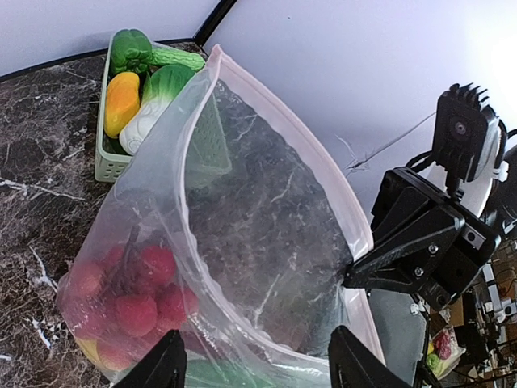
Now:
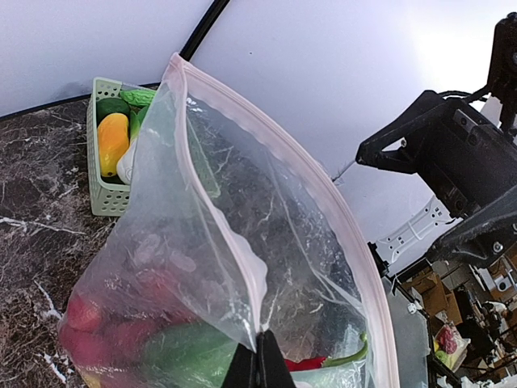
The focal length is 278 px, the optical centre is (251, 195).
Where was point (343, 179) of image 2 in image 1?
[369, 165]
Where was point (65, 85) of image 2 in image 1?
[83, 39]
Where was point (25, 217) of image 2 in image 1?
[27, 180]
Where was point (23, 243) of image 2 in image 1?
[22, 207]
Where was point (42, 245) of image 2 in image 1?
[40, 210]
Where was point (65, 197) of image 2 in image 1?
[70, 160]
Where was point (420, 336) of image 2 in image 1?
[416, 339]
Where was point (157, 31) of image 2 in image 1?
out of view
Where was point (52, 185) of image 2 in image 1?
[57, 147]
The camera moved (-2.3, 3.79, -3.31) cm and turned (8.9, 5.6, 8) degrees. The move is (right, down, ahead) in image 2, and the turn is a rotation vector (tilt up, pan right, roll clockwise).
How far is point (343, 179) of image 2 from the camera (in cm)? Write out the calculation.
In image 1: (369, 165)
Lens distortion: too large to triangulate
Estimated depth ≈ 78.2 cm
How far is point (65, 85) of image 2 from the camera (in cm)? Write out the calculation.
In image 1: (83, 39)
Lens distortion: too large to triangulate
Estimated depth ≈ 47.1 cm
